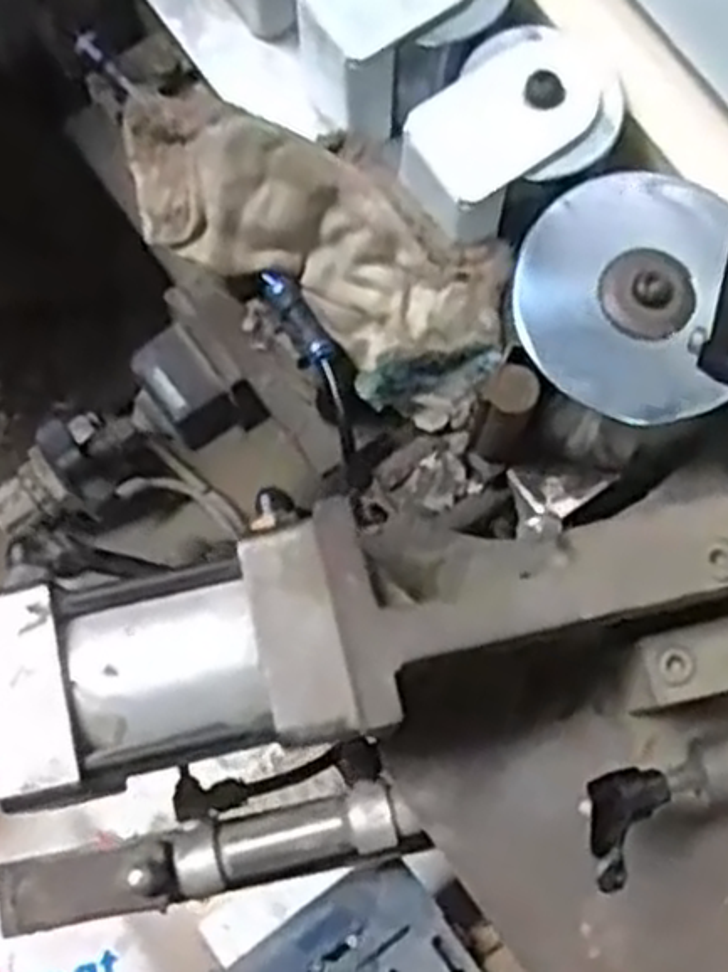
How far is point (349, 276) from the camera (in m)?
0.467
